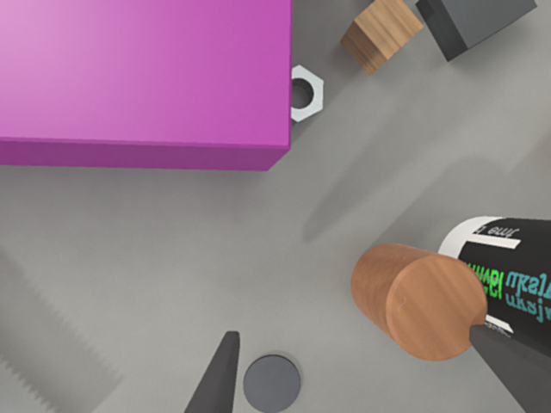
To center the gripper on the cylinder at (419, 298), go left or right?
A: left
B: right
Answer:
B: right
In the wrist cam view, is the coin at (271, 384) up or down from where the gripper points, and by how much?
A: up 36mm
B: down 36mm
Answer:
B: down 36mm
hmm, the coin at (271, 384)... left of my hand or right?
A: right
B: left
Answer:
B: left
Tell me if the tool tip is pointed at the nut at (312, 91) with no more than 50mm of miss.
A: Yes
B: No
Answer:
B: No
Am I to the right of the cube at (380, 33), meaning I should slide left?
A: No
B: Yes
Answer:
A: No
